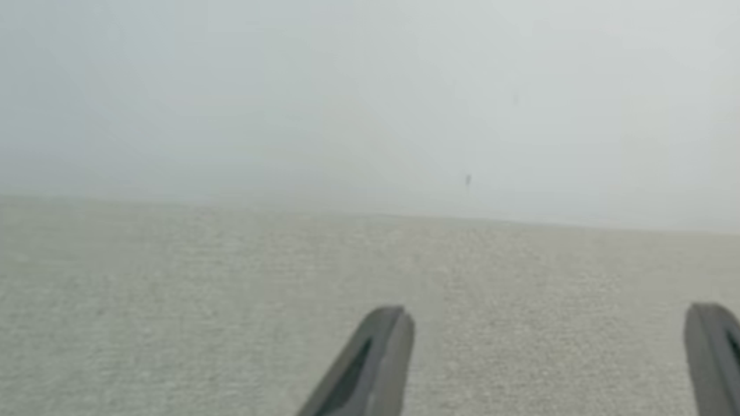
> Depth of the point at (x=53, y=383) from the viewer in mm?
228
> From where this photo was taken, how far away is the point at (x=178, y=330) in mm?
256
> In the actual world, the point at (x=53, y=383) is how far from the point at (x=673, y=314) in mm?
247
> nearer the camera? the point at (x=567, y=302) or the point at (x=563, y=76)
point at (x=567, y=302)
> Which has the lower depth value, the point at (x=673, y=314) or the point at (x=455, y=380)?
point at (x=455, y=380)
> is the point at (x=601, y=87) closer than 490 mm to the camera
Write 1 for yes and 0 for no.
0
